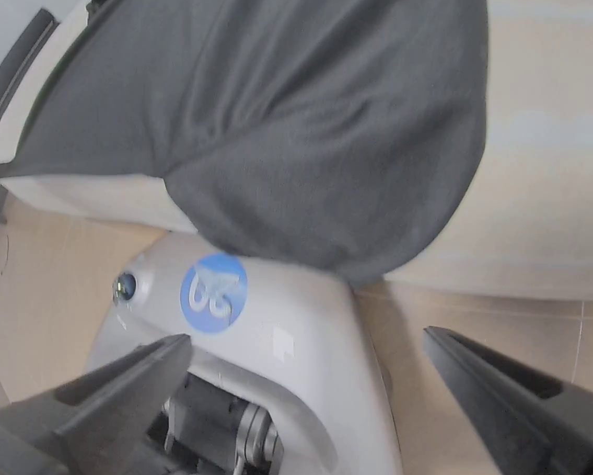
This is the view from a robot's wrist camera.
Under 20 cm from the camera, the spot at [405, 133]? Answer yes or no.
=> yes
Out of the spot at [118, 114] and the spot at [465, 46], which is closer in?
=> the spot at [465, 46]
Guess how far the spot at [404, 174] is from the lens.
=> Estimated at 11.1 cm.
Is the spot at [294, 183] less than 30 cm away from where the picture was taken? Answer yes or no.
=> yes
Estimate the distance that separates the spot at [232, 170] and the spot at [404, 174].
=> Straight line: 9.0 cm.
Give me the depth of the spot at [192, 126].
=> Roughly 14.8 cm.
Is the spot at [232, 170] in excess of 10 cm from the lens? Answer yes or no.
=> yes
